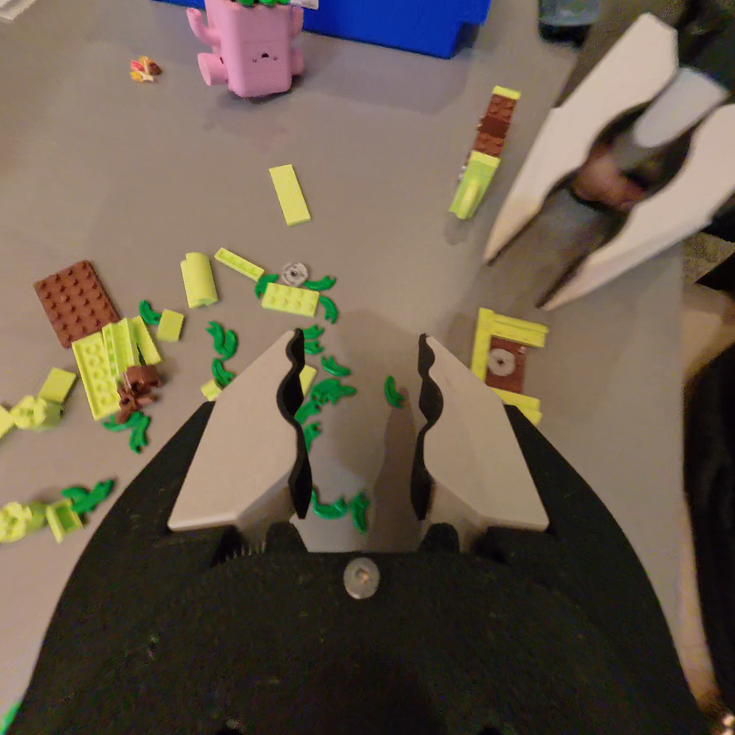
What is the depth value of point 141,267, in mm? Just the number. 194
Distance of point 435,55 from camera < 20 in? yes
